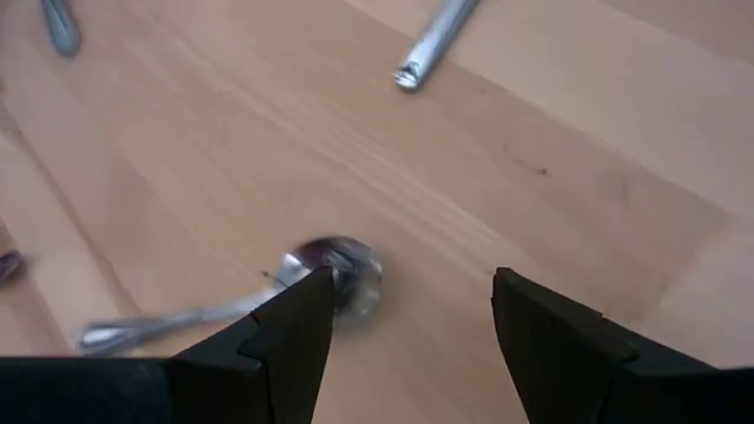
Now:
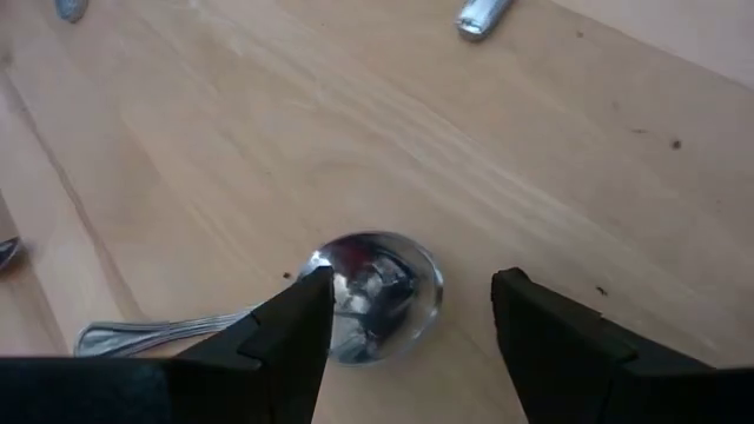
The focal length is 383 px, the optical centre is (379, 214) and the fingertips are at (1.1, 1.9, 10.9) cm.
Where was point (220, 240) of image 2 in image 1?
[207, 246]
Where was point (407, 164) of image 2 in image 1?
[358, 184]
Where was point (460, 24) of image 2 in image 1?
[398, 77]
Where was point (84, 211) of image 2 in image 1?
[82, 226]
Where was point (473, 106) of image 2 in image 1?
[407, 141]
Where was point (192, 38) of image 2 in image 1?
[180, 75]
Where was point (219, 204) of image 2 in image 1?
[206, 216]
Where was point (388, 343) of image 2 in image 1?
[344, 319]
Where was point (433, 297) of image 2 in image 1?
[375, 283]
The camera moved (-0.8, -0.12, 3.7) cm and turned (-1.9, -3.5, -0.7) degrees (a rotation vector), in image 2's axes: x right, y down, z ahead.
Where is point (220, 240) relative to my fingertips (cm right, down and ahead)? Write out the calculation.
Match in image 1: (207, 246)
Lens distortion: small
Corrected for the turn = (207, 246) rotated by (1.9, 3.5, 0.7) degrees = (234, 231)
Parallax in x = 234 − 220 = 14 px
Pixels from centre = 234 − 379 = -145 px
Depth = (focal length × move right − pixels from centre × move ahead) ÷ parallax = (383 × (-0.8) − (-145) × 3.7) ÷ 14 = (-306.4 − (-536.5)) ÷ 14 = 230.1 ÷ 14 = 16.4 cm
Right of the camera = (x − centre x) × depth ÷ focal length = (220 − 379) × 16.4 ÷ 383 = -6.8 cm
Down from the camera = (y − centre y) × depth ÷ focal length = (240 − 214) × 16.4 ÷ 383 = 1.1 cm
Offset = (right, down, depth) − fingertips = (-6.8, 1.1, 16.4) − (1.1, 1.9, 10.9) = (-7.9, -0.8, 5.5) cm
Is that point where the fingertips would close? no
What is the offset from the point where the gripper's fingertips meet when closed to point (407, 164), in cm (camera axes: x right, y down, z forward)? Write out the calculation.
Match in image 1: (358, 184)
Lens distortion: small
Corrected for the turn = (358, 184) rotated by (1.9, 3.5, 0.7) degrees = (382, 171)
Parallax in x = 382 − 407 = -25 px
Pixels from centre = 382 − 379 = 3 px
Depth = (focal length × move right − pixels from centre × move ahead) ÷ parallax = (383 × (-0.8) − 3 × 3.7) ÷ (-25) = (-306.4 − 11.1) ÷ (-25) = -317.5 ÷ (-25) = 12.7 cm
Right of the camera = (x − centre x) × depth ÷ focal length = (407 − 379) × 12.7 ÷ 383 = 0.9 cm
Down from the camera = (y − centre y) × depth ÷ focal length = (164 − 214) × 12.7 ÷ 383 = -1.7 cm
Offset = (right, down, depth) − fingertips = (0.9, -1.7, 12.7) − (1.1, 1.9, 10.9) = (-0.2, -3.6, 1.8) cm
Is that point where the fingertips would close? no
